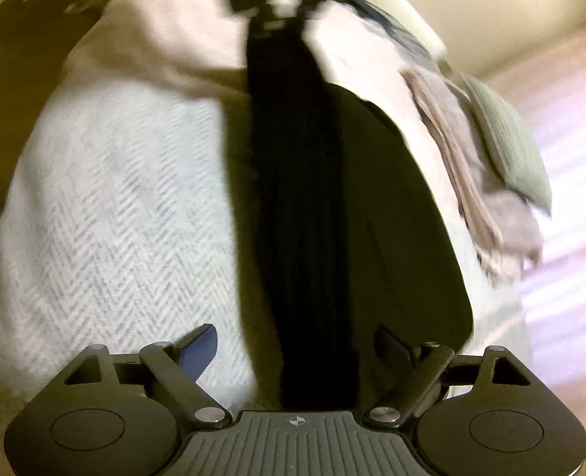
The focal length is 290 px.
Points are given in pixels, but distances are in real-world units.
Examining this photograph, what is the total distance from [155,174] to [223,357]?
0.10 m

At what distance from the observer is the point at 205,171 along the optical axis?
0.568 ft

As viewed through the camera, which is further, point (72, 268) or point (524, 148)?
point (524, 148)

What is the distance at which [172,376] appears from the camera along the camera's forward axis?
69 mm

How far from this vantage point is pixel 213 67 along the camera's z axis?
0.22 metres

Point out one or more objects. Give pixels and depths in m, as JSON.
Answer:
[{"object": "pale bedspread", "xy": [111, 206], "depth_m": 0.127}]

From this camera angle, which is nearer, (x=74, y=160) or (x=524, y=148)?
(x=74, y=160)

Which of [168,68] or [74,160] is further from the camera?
[168,68]

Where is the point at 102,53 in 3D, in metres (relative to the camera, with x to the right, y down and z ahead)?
(-0.136, -0.136, 0.151)

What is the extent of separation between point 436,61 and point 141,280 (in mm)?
1844

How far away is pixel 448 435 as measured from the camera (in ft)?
0.15

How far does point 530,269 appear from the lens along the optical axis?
130.2cm

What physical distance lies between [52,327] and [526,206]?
3.463ft

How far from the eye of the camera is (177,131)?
169 mm

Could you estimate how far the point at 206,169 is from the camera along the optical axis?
174mm

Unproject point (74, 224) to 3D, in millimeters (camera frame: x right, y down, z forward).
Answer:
(-101, -8, 112)

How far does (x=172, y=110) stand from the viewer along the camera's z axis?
172mm

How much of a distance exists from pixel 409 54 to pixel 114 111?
1.30 m
